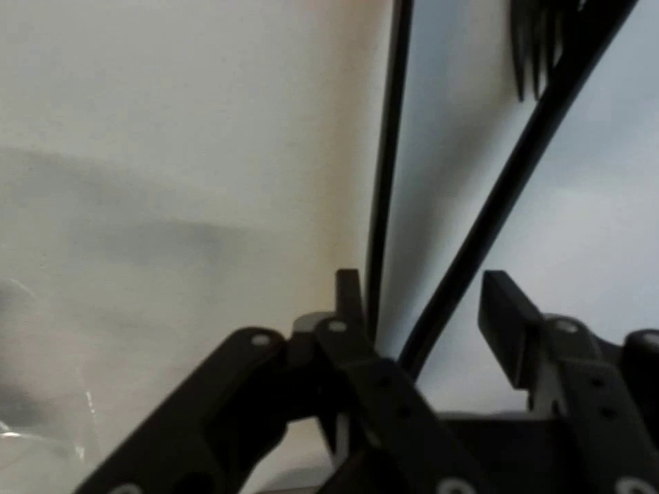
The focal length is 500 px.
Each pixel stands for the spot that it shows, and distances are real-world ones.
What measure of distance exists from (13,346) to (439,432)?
18.4 cm

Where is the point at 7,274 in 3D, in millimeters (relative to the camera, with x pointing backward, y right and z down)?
(-187, -120, 10)

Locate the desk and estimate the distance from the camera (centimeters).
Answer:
(160, 171), 17.9 centimeters

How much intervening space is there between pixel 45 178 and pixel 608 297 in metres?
0.226

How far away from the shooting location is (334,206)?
189 mm

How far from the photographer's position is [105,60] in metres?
0.165

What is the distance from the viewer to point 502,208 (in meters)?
0.191

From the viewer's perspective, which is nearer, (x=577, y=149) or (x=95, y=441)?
(x=577, y=149)

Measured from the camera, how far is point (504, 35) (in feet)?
0.569

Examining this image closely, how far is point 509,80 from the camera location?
0.179 metres

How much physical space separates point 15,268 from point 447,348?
17.4 centimetres

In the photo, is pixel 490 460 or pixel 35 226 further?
pixel 35 226

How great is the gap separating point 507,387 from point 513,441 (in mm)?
148

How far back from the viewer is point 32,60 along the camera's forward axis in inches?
6.43

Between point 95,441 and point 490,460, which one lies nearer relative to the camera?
point 490,460

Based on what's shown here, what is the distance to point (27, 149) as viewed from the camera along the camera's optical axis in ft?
0.566

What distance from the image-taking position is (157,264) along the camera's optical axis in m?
0.191

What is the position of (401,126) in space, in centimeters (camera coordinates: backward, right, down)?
(-18.1, 2.6, -4.3)
